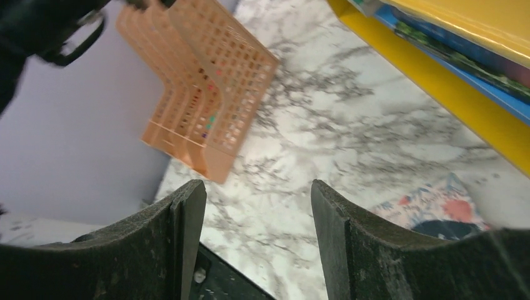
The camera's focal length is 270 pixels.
Query: If the gripper's shell got scuffed by the floral book at pixel (435, 212), which side, left or right in the camera's view, would the scuff most likely be on?
Result: right
Query: In a selfie-style mirrored version of this photo, is the floral book at pixel (435, 212) on the left side?
Result: yes
